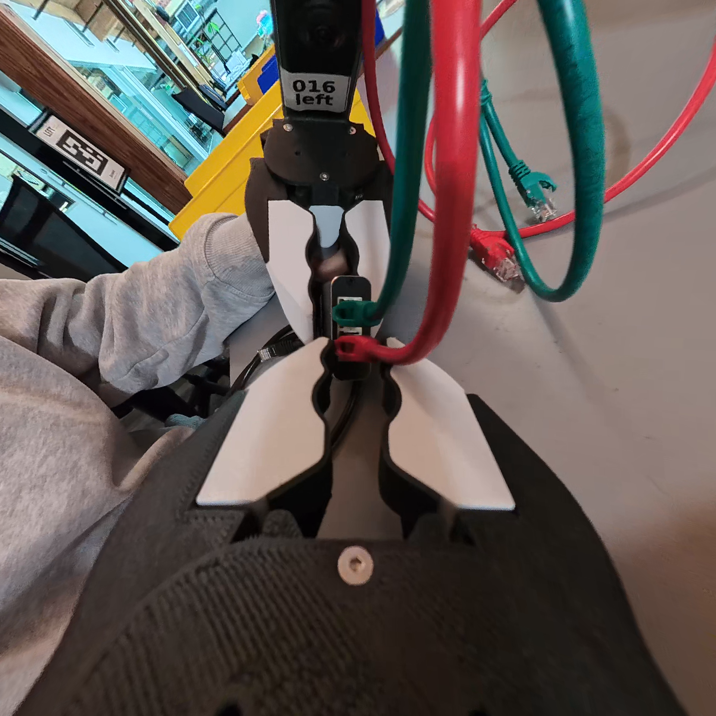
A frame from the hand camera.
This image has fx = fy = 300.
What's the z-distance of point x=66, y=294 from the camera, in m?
0.346 meters
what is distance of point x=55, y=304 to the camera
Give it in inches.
13.3 inches
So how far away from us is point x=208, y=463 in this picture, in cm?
7.2 centimeters
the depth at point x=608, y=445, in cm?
11.8 centimeters
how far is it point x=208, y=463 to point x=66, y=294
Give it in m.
0.418 meters
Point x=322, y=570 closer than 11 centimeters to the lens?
Yep
